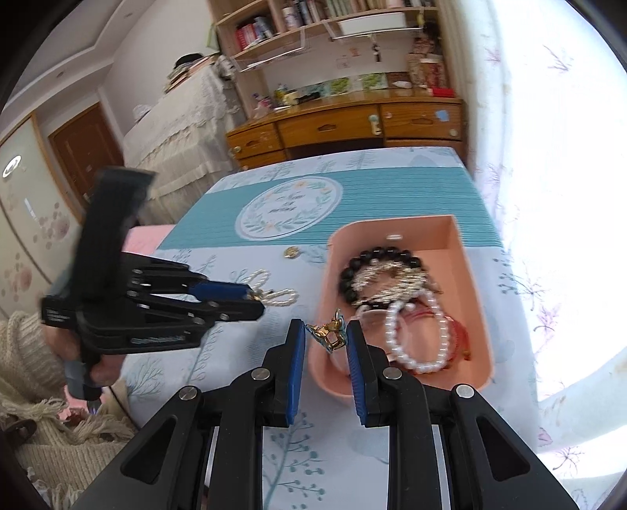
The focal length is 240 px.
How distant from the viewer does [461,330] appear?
0.182 metres

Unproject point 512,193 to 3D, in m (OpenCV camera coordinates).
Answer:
(0.423, -0.171, 0.395)

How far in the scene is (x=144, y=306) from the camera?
0.108 metres

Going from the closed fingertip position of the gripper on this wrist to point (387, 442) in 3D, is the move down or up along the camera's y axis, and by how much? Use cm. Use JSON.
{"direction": "down", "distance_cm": 9.4}

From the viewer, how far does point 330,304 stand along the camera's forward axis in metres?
0.212

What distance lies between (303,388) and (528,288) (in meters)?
0.410

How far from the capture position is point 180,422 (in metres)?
0.051

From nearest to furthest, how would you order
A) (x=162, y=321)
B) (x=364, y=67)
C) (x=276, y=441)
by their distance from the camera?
(x=162, y=321), (x=276, y=441), (x=364, y=67)

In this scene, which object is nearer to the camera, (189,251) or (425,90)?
(189,251)

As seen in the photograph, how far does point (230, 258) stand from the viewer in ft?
1.168

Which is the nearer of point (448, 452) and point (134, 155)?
point (448, 452)

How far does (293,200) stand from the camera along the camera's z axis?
0.432 m

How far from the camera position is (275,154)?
1.132 m

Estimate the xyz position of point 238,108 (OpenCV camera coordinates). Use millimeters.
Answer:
(-540, -1017, 1189)

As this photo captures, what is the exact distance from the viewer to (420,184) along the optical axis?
1.209 feet

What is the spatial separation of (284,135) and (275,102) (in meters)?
0.539

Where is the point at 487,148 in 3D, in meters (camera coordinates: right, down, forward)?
(0.462, -0.343, 0.497)

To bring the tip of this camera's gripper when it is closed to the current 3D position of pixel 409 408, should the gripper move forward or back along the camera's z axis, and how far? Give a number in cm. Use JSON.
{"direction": "back", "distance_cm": 6.7}

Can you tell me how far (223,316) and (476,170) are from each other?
774 millimetres

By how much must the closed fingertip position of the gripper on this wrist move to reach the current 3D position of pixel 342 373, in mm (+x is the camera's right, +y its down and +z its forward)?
(15, 50, 57)

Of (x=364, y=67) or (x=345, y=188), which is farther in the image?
(x=364, y=67)

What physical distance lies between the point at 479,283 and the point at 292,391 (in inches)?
8.84

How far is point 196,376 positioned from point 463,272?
11.63 inches

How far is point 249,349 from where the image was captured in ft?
0.766

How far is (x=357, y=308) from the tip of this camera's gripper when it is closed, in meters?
0.092

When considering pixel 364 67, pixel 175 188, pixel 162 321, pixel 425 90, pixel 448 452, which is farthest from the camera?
pixel 175 188

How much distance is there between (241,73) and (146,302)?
1.602 meters
